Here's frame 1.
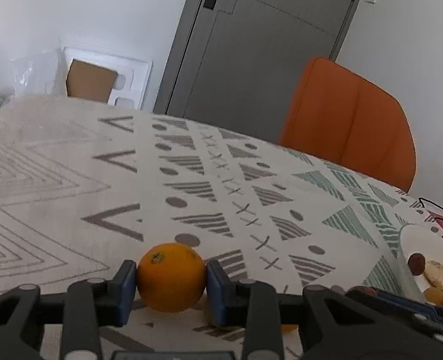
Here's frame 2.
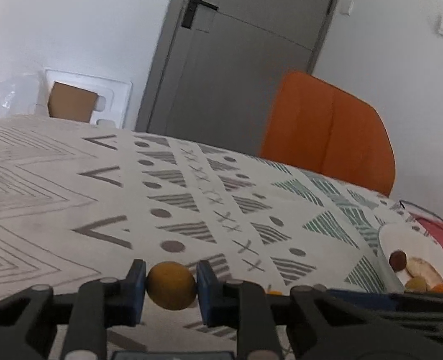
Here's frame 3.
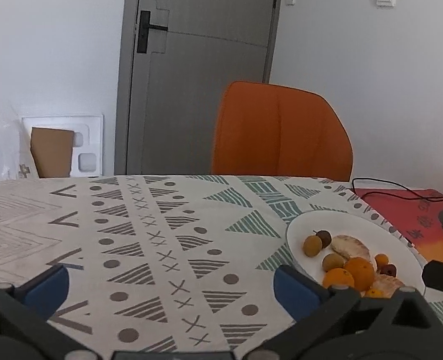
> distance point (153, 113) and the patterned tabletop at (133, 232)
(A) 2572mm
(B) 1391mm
B
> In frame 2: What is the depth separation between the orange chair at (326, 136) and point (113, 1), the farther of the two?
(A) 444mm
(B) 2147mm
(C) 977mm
A
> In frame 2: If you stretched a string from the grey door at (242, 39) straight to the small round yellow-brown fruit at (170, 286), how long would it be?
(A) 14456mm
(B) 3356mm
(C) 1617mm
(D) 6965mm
C
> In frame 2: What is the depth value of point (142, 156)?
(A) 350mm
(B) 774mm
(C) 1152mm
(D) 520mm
A
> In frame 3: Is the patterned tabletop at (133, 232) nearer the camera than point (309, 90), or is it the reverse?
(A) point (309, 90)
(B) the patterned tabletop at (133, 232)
B
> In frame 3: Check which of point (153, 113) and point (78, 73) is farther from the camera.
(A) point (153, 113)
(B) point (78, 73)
A
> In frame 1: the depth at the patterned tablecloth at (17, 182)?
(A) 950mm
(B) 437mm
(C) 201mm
C
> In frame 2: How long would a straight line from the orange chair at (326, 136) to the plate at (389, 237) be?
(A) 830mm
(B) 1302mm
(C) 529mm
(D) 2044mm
C
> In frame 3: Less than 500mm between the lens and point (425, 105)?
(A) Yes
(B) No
B
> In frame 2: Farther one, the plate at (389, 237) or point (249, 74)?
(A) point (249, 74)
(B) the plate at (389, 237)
A
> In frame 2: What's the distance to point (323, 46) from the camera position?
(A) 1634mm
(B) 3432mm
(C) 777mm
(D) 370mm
A
